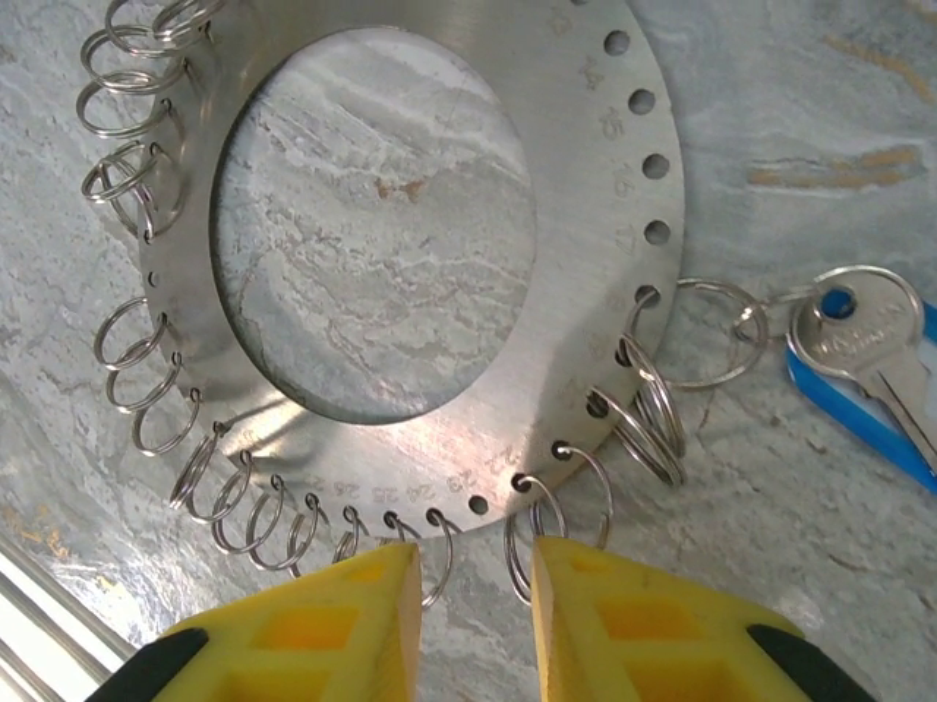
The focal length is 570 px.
1. Which horizontal and vertical shift centers the end effector on the blue key at (858,340) in mm?
right by 61 mm; up by 35 mm
2. The blue key at (858,340): how far in front of the fingers, along the direction the hand points in mm?
14 mm
